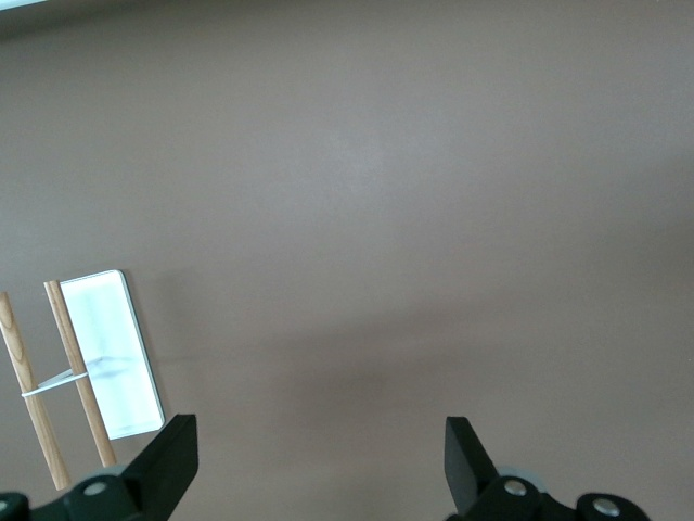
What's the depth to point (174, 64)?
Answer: 22 inches
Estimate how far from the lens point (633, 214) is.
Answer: 22 inches
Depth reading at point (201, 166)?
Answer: 23 inches
